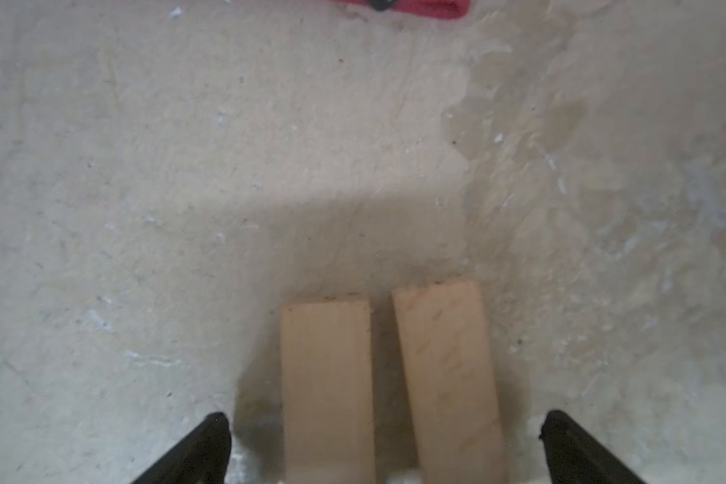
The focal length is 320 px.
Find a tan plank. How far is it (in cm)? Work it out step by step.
Location: (440, 315)
Edges: (412, 419), (497, 405)
Apparent size = sqrt((497 - 412)**2 + (419 - 405)**2) = 86 px
Physical size ~ 2.4 cm
Depth = focal length * physical size / apparent size = 320 * 2.4 / 86 = 8.9 cm
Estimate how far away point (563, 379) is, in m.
0.11
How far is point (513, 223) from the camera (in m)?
0.10
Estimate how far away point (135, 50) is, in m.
0.10
